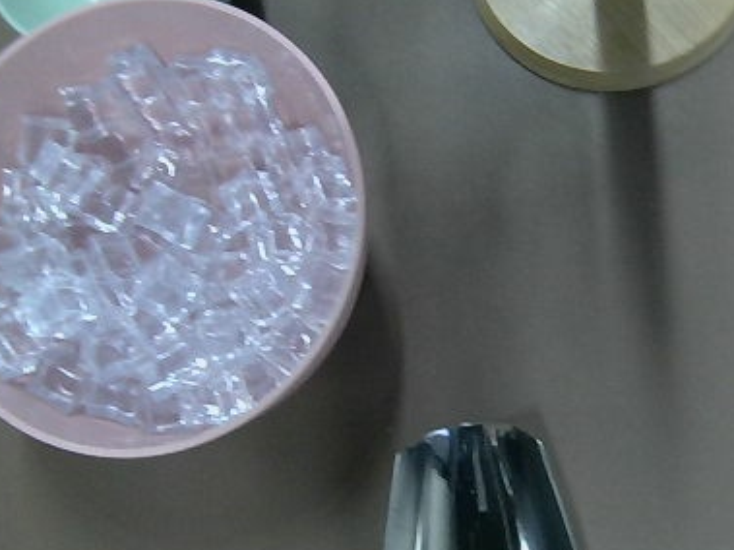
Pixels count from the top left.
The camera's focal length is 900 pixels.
**Could you tell me how far apart the point at (175, 510) and the point at (688, 535) really are in millimetres? No need to be exact. Return JSON.**
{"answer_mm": 256}

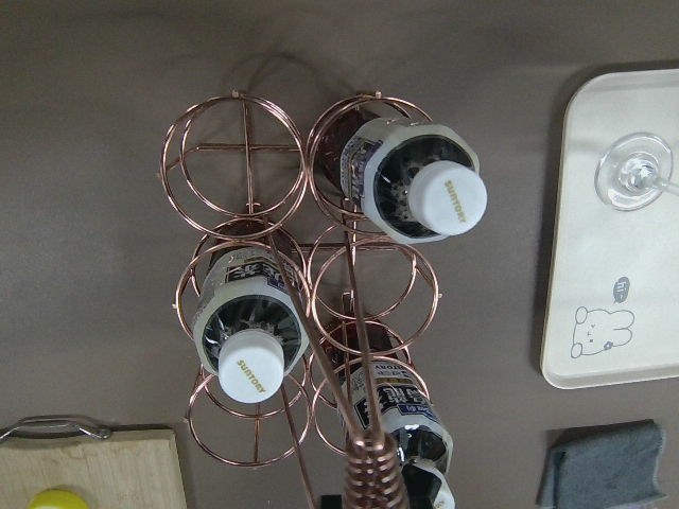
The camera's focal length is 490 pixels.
**Could you tell me how far apart the point at (444, 27) and the point at (259, 355) really are in millimetres? No need to be exact. Return JSON.**
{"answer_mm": 288}

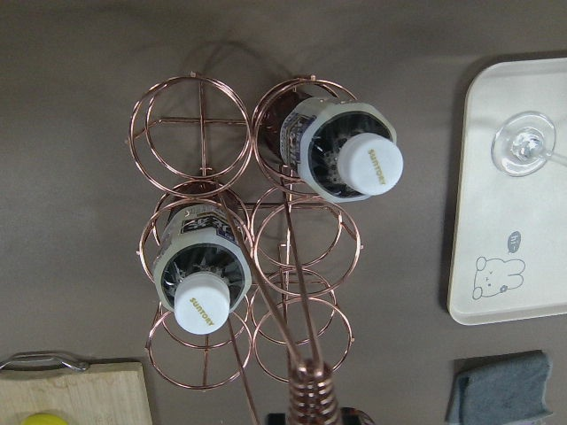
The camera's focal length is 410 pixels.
**Could you tell me how far apart the point at (475, 126) and the point at (143, 343) really are in millimetres? No need to be exact. Return JSON.**
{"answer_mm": 440}

